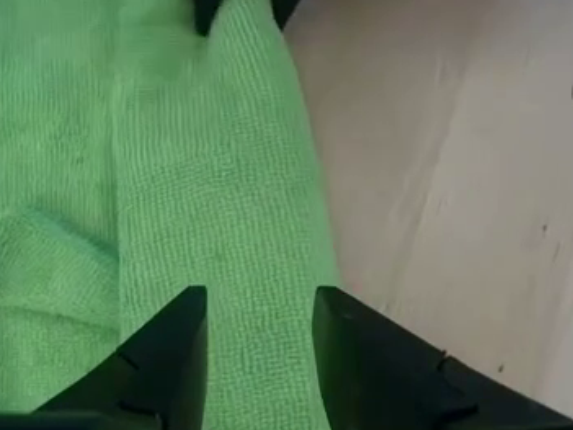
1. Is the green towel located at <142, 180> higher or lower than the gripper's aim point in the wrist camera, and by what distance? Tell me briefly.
Target offset 0.7 cm up.
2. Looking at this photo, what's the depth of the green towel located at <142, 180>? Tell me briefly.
Roughly 18.5 cm from the viewpoint.
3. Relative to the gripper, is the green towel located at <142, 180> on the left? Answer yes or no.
Yes
